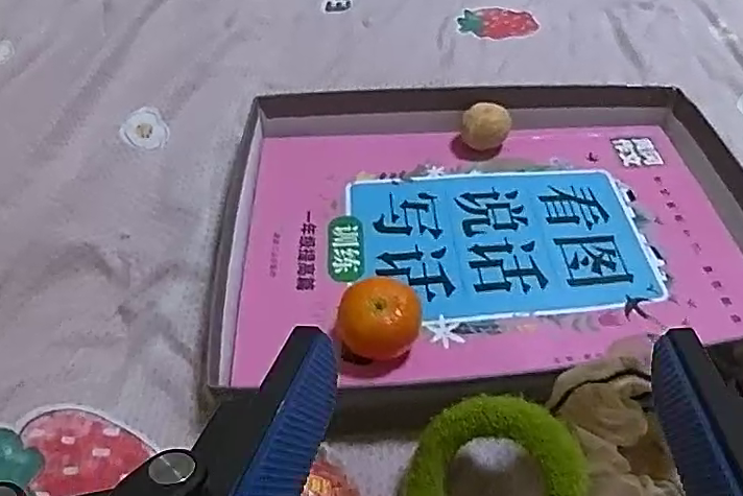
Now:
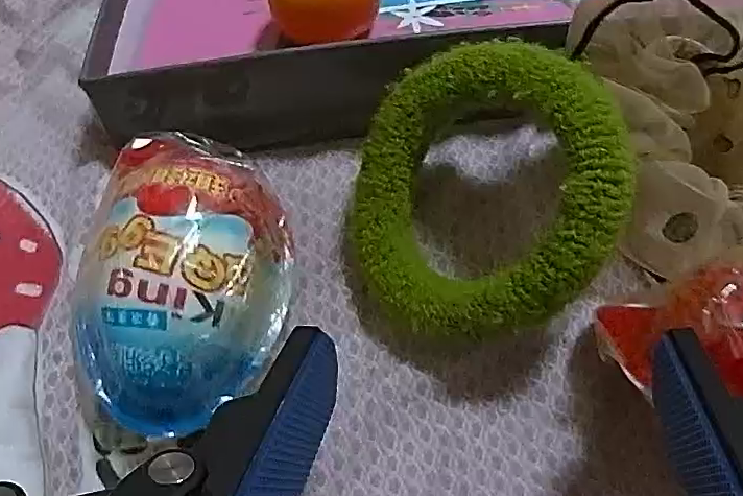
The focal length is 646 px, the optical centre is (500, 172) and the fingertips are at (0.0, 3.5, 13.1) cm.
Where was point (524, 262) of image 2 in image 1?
out of view
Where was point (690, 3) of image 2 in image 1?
[636, 377]
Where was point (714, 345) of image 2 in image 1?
out of view
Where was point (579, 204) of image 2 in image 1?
out of view
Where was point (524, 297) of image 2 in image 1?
out of view
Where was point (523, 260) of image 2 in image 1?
out of view
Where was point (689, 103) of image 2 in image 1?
[632, 432]
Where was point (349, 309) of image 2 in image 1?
out of view
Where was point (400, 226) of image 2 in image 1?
out of view
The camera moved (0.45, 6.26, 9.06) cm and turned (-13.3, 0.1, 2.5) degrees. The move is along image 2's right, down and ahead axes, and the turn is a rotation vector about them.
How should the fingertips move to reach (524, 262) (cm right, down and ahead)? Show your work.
Match in image 1: out of view, so can't triangulate
Estimated depth ≈ 14.2 cm
Right of the camera = (x - centre x) * depth / focal length = (524 - 500) * 14.2 / 646 = 0.5 cm
Down from the camera = (y - centre y) * depth / focal length = (262 - 172) * 14.2 / 646 = 2.0 cm
Offset = (right, down, depth) - fingertips = (0.5, 2.0, 14.2) - (0.0, 3.5, 13.1) = (0.5, -1.5, 1.1) cm
Between the fingers? maybe
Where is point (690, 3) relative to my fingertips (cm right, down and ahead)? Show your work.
Match in image 1: (636, 377)
Lens distortion: too large to triangulate
Estimated depth ≈ 15.9 cm
Right of the camera ≈ 4.9 cm
Down from the camera ≈ -4.4 cm
Offset = (right, down, depth) - fingertips = (4.9, -4.4, 15.9) - (0.0, 3.5, 13.1) = (4.9, -7.9, 2.8) cm
Between the fingers? no
